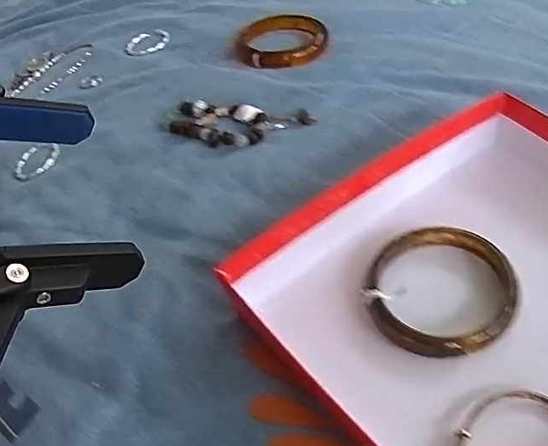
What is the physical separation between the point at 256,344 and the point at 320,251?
2.39 inches

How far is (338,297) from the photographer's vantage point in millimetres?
254

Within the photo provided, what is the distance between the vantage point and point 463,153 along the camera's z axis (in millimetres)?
305

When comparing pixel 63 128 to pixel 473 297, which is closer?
pixel 63 128

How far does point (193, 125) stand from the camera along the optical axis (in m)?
0.35

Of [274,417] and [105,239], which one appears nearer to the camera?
[274,417]

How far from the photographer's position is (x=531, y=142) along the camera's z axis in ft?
0.95

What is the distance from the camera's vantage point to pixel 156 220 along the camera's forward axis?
0.30 metres

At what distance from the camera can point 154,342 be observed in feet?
0.82

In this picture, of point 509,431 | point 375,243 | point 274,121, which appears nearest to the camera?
point 509,431

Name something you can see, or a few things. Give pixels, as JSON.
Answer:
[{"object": "silver chain", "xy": [39, 66]}, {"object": "beaded bracelet", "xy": [225, 124]}, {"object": "dark brown bangle", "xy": [445, 293]}, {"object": "amber bangle", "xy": [282, 41]}]

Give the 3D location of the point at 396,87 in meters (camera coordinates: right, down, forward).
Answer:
(0.085, -0.100, 0.365)

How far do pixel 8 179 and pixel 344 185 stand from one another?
0.893ft

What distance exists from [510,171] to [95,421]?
27.3 centimetres

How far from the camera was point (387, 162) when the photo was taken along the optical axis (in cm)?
26.8

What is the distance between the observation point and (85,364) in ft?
0.82

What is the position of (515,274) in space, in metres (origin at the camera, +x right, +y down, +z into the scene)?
(0.123, 0.024, 0.246)

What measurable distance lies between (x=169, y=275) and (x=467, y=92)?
24.4cm
